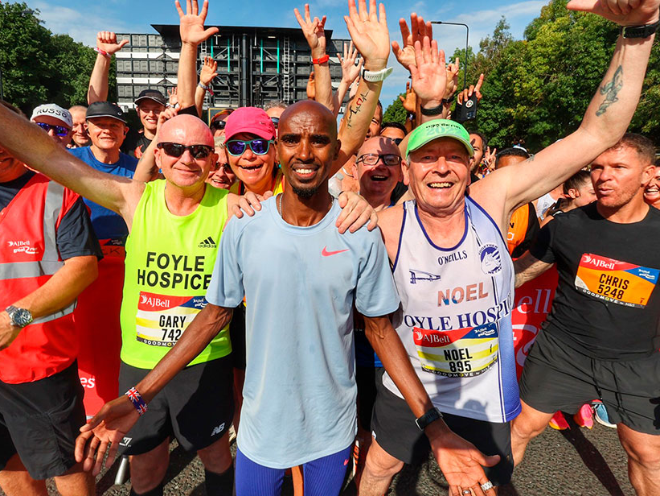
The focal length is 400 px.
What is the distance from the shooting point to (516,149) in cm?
629

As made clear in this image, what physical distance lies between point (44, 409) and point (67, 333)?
434mm

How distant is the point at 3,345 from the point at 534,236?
3733 millimetres

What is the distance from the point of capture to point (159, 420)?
93.7 inches

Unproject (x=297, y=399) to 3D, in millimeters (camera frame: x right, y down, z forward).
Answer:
(-158, 717, 1907)

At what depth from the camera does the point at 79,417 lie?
2423 mm

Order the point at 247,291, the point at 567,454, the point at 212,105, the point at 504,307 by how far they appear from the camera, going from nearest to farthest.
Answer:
the point at 247,291 → the point at 504,307 → the point at 567,454 → the point at 212,105

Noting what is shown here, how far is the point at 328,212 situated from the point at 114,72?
63495 millimetres

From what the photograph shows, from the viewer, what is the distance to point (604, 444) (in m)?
3.80

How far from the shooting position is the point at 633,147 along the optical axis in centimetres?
275

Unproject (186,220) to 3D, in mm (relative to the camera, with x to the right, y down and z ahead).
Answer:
(-848, -164, 2352)

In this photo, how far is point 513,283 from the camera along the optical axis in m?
2.34

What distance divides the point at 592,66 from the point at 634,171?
2924 centimetres

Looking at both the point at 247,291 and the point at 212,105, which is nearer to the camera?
the point at 247,291

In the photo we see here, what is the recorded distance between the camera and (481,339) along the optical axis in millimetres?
2289

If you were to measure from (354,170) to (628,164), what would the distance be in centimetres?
230

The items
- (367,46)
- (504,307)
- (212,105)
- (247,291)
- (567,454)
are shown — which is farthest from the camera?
(212,105)

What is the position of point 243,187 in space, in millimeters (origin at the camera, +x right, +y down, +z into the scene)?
(-663, -466, 3071)

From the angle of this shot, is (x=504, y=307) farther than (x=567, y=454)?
No

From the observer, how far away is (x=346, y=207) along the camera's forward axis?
1.88 m

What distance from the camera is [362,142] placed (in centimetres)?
296

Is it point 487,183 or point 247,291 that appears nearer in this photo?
point 247,291

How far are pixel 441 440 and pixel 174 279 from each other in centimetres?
163
